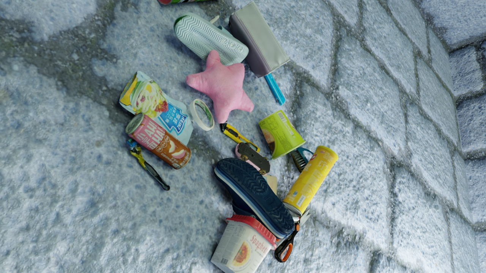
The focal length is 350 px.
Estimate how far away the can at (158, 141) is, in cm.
76.4
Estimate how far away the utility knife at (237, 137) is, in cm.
97.8
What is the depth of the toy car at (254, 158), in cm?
96.8
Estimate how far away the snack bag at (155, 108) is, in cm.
80.9
